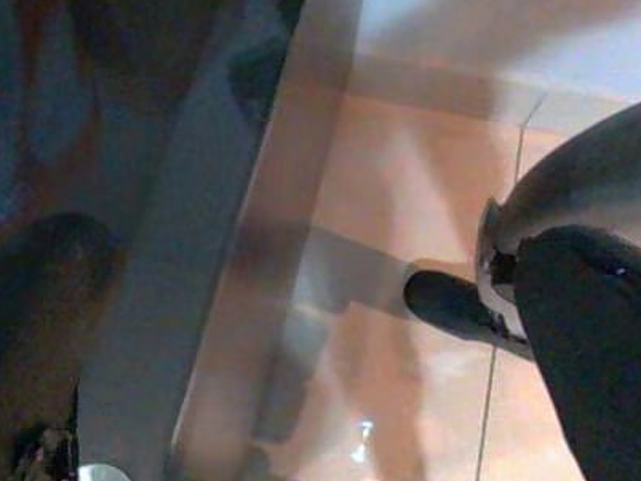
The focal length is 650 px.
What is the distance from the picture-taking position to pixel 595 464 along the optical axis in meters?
0.083

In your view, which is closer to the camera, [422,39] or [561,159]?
[561,159]

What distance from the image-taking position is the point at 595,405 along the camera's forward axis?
0.084 m

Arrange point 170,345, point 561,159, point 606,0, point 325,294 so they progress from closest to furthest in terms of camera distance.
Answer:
point 170,345, point 561,159, point 606,0, point 325,294

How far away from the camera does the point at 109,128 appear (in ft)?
0.845

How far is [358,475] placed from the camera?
2.328 ft

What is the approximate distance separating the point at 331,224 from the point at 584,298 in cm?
69.0

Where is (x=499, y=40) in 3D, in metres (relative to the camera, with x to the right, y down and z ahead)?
(0.201, -0.227, 0.745)

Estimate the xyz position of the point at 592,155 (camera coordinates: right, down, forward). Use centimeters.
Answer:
(14.5, -4.6, 36.2)

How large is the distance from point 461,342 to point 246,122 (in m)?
0.556

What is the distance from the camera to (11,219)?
24.6cm

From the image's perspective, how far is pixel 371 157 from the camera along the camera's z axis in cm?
81.1

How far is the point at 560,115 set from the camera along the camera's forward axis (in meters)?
0.882

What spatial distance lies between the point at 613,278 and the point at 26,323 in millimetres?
70

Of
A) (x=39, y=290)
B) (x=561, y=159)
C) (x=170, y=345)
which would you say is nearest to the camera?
(x=39, y=290)

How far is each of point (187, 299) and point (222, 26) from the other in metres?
0.120

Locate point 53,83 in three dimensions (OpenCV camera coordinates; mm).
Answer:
(-114, -67, 262)

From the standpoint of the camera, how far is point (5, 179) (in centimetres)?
25.1

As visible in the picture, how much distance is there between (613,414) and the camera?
0.266 ft

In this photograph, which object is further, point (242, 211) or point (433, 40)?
point (433, 40)

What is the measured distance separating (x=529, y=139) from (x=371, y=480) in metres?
0.452

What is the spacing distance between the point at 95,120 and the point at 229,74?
59 millimetres

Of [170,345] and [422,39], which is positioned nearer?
[170,345]
